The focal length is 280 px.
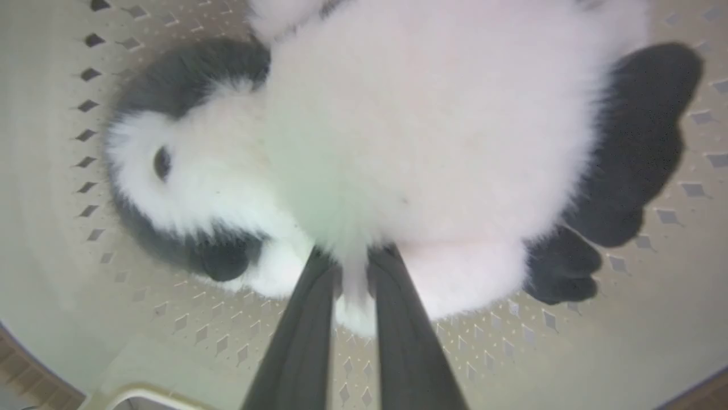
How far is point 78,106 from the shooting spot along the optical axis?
103 millimetres

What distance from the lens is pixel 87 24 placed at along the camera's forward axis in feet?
0.298

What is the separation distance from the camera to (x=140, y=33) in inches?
4.23

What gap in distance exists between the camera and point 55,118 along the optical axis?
0.098 metres

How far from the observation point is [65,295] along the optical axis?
0.118m

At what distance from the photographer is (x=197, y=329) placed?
0.506ft

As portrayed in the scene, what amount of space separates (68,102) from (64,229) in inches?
2.25

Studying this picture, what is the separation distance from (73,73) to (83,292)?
0.320ft

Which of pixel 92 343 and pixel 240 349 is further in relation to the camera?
pixel 240 349

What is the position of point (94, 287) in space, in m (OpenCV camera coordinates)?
(-0.128, 0.042, 0.129)

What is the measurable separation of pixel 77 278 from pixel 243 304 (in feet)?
0.276

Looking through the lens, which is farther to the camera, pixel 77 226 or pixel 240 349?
pixel 240 349

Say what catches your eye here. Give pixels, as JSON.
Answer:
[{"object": "plush panda", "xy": [409, 142]}]

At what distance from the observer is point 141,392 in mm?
121

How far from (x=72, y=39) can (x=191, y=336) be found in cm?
14.5

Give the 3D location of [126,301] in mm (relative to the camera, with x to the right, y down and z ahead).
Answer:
(-119, 51, 138)

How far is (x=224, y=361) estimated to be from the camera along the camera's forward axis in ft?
0.499
